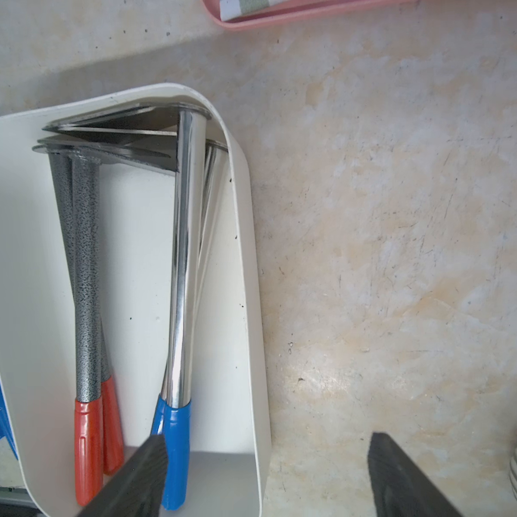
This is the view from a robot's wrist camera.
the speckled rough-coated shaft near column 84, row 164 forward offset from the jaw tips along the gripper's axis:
21.1 centimeters.
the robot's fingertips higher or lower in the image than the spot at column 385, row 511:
Higher.
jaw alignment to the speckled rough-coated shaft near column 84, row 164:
Left 17.1 centimeters and up 5.1 centimeters.
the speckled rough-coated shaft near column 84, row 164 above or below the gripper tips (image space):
Above.
